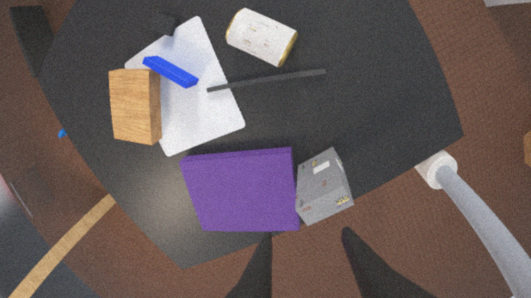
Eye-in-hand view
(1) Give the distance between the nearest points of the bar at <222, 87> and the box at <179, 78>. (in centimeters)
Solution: 2.6 centimeters
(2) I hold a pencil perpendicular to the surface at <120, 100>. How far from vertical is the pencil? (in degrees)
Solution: 0°
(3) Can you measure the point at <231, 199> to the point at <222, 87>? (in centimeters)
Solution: 25.6 centimeters
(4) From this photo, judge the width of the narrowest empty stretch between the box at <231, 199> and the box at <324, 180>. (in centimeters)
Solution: 1.0 centimeters
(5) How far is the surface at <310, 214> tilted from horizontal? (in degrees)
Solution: 0°
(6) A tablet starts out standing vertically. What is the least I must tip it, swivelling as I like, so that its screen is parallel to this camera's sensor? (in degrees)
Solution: 65°
